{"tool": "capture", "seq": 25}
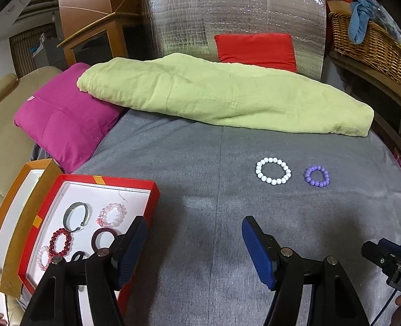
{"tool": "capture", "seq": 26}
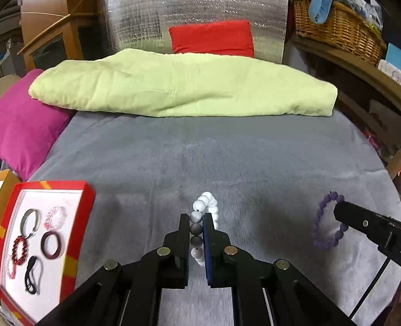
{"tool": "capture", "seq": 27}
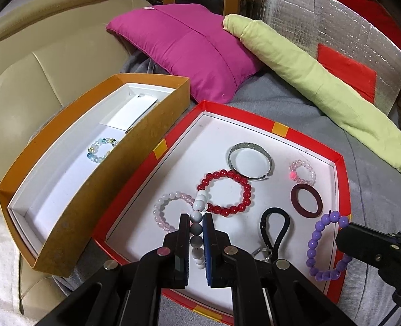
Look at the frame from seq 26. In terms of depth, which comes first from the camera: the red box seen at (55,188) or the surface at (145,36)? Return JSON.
{"value": "red box seen at (55,188)"}
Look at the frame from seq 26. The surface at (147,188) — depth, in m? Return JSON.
{"value_m": 0.25}
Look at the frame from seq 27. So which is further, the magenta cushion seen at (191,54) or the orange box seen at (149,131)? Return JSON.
{"value": "magenta cushion"}
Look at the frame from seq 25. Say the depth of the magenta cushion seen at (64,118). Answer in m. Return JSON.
{"value_m": 0.34}
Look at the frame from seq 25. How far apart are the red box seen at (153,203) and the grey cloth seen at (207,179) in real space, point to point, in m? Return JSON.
{"value_m": 0.10}
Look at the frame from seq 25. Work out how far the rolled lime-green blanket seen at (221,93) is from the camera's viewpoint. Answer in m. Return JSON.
{"value_m": 0.37}
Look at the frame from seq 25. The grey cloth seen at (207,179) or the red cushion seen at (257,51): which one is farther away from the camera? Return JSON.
{"value": "red cushion"}
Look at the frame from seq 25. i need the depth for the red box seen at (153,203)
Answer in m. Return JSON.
{"value_m": 0.24}
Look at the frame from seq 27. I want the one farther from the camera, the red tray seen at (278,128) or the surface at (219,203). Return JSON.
{"value": "red tray seen at (278,128)"}
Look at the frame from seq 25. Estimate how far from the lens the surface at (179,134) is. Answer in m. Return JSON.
{"value_m": 0.39}
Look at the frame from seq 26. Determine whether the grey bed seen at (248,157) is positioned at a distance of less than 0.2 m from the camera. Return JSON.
{"value": false}
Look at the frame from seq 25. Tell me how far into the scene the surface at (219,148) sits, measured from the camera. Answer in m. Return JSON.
{"value_m": 0.34}
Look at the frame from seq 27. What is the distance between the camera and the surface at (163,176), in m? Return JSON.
{"value_m": 0.21}
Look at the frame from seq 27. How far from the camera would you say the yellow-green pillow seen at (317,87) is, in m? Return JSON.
{"value_m": 0.32}
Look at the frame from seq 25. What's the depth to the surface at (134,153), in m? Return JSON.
{"value_m": 0.36}
